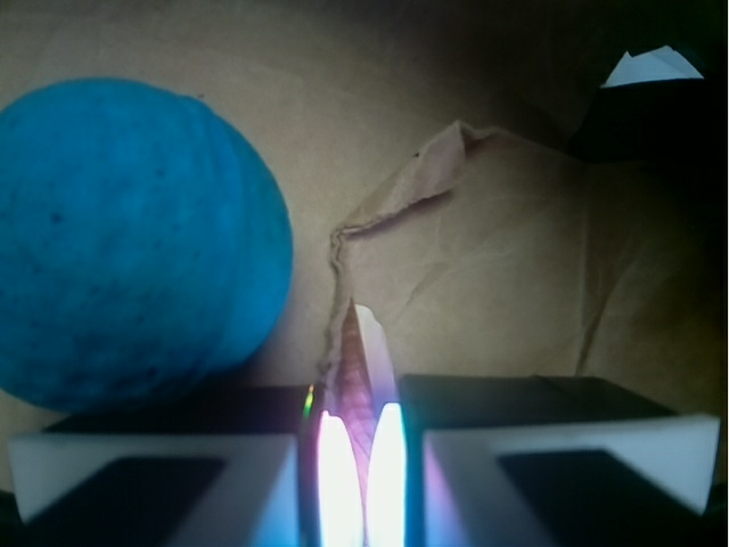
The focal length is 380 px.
how far apart the surface at <597, 277> and the surface at <612, 268>
0.4 cm

Estimate the camera's range to the surface at <440, 79>.
7.9 cm

distance camera the surface at <328, 284>
7.1 cm

please estimate depth for the surface at <390, 307>
7.2 cm

Judge whether the surface at <590, 364> lies more than 10 cm away from the camera.
No

Estimate depth: the surface at <394, 319>.
7.1 cm

What distance separates the surface at <597, 277> from the camera?
7.9 cm

